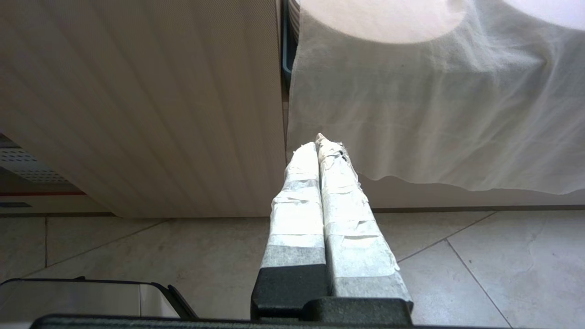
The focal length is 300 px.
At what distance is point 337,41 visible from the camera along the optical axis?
0.328m

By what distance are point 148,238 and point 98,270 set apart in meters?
0.126

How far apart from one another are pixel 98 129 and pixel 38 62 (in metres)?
0.117

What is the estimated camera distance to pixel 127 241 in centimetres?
71.9

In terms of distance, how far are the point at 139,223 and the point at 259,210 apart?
12.84 inches

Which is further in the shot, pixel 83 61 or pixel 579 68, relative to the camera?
pixel 579 68

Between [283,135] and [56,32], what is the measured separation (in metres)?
0.269

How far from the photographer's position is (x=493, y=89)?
1.200 ft

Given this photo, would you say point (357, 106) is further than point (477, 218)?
No

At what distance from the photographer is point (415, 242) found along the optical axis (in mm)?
694

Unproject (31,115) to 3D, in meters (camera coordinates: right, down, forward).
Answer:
(-0.339, -0.067, 0.381)

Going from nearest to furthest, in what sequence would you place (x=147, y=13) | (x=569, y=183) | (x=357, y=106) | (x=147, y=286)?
(x=147, y=13)
(x=357, y=106)
(x=147, y=286)
(x=569, y=183)

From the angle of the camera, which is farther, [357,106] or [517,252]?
[517,252]

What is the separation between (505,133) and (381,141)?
180mm

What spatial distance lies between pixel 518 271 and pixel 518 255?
38 millimetres

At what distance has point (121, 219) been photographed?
750mm

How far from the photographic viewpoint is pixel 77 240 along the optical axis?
2.373ft

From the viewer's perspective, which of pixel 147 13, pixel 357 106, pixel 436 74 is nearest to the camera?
pixel 147 13

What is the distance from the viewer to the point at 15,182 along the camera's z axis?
0.706 metres

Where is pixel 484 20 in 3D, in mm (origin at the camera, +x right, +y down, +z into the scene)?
(246, -187, 370)

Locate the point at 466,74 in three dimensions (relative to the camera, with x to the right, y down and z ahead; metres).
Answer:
(0.210, -0.111, 0.350)

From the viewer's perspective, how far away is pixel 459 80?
1.162 ft

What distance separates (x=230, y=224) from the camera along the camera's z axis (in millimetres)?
734
